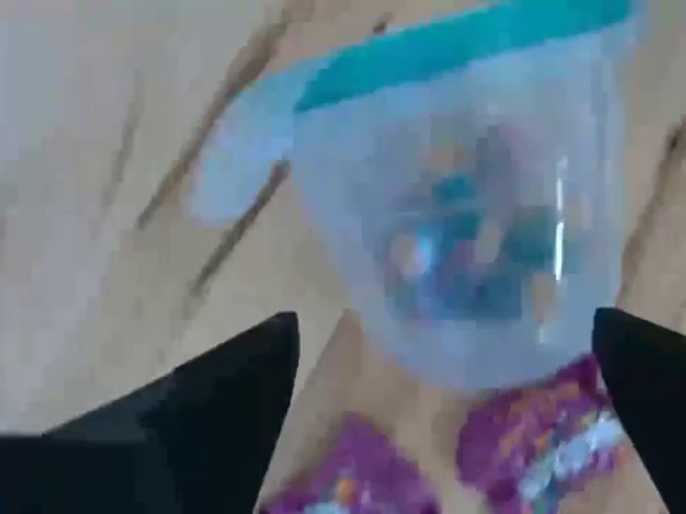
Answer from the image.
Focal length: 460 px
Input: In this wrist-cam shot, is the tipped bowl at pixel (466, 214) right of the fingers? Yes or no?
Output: Yes.
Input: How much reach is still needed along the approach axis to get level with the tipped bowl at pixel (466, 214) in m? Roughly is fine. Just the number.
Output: 0.08
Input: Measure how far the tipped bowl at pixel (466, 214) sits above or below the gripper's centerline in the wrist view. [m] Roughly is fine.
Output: up: 0.01
